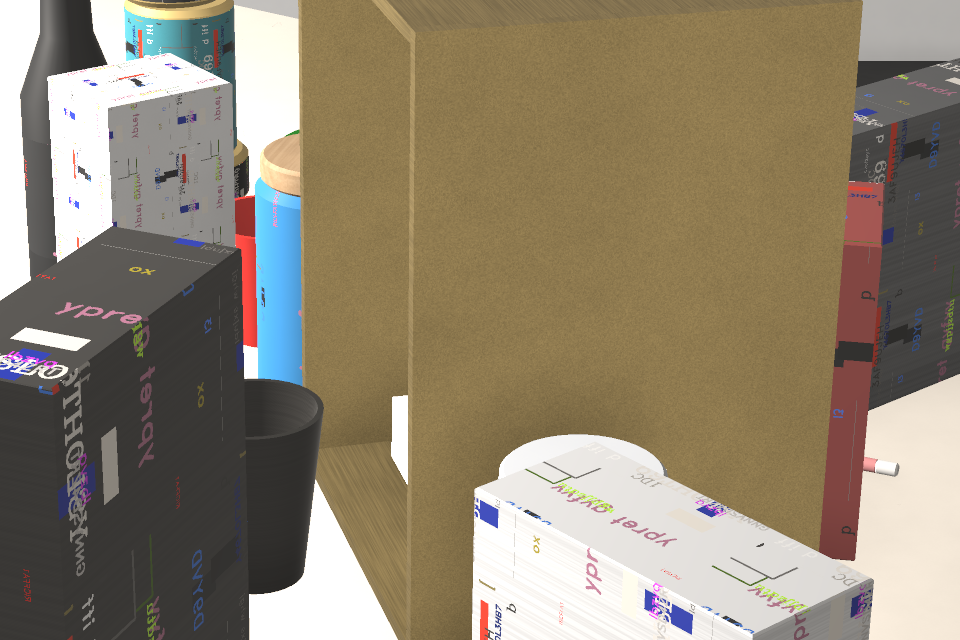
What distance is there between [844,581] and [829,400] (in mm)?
356

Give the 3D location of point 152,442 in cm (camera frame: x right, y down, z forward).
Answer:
(-13.7, 5.1, 106.9)

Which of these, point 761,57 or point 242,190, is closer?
point 761,57

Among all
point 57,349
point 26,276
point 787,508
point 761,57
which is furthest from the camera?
point 26,276

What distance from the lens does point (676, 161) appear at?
3.800ft

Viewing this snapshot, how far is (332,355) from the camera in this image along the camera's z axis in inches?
55.00

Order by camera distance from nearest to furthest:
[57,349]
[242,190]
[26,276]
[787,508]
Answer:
1. [57,349]
2. [787,508]
3. [26,276]
4. [242,190]

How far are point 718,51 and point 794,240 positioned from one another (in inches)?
4.11

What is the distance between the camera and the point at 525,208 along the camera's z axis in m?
1.15

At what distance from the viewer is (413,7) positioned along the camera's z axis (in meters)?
1.13

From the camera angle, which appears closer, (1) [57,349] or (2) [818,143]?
(1) [57,349]

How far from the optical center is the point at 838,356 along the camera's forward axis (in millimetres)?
1282

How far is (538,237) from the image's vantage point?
1.15m

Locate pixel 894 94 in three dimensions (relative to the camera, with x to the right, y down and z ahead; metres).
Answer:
(0.238, -0.129, 1.468)

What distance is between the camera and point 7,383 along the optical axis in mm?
990

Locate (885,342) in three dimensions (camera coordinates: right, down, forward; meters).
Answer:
(0.234, 0.013, 1.481)

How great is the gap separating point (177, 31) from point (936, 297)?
1.778 ft

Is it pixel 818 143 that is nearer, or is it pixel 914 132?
pixel 818 143

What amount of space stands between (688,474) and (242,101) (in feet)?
2.78

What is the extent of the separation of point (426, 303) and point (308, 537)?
0.766ft

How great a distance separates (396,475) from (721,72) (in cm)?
34.7

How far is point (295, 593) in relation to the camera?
4.215 ft

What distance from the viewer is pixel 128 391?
104.2cm
